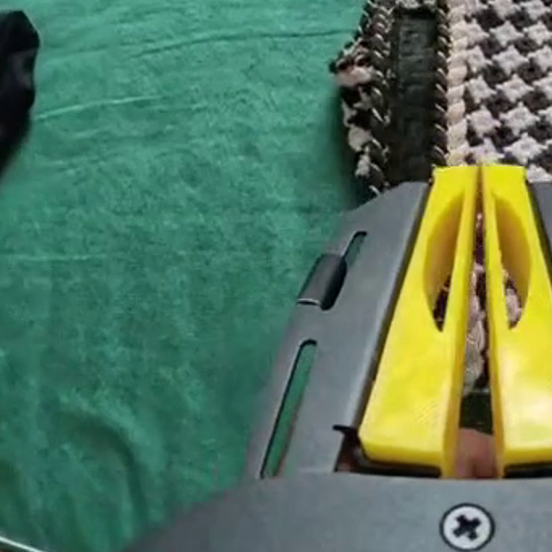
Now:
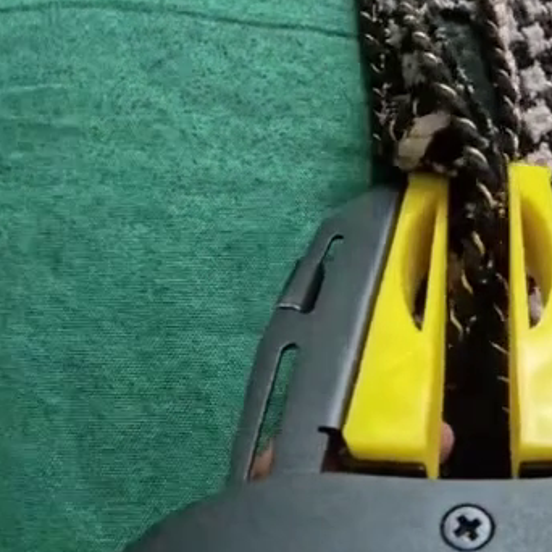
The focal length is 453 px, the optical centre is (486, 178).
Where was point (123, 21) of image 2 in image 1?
[229, 46]
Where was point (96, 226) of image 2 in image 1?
[215, 159]
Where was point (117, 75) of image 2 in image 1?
[227, 77]
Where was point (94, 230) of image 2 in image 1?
[214, 160]
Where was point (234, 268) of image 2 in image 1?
[292, 175]
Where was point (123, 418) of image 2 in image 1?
[219, 261]
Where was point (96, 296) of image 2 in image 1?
[212, 195]
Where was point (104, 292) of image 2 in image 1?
[217, 193]
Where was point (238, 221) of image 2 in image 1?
[296, 149]
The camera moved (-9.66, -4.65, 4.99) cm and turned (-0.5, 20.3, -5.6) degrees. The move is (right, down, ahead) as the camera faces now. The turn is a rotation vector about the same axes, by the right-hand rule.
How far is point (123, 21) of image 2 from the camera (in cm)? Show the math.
In image 1: (229, 46)
Lens distortion: too large to triangulate
Estimated depth: about 13.7 cm
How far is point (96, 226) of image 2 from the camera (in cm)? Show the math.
In image 1: (215, 159)
Lens distortion: too large to triangulate
Estimated depth: about 11.2 cm
